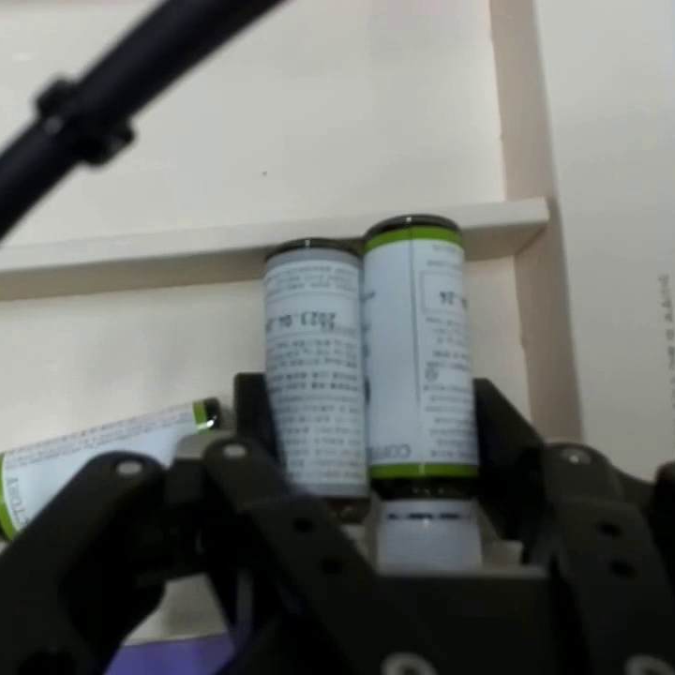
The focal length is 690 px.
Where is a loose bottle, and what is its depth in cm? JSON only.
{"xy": [45, 472], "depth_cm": 17.8}
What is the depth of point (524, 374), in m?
0.19
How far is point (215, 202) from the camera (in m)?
0.19
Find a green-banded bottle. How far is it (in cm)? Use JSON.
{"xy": [421, 348], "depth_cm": 15.6}
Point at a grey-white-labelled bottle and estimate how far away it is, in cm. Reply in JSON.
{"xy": [313, 365], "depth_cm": 15.9}
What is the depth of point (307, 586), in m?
0.08
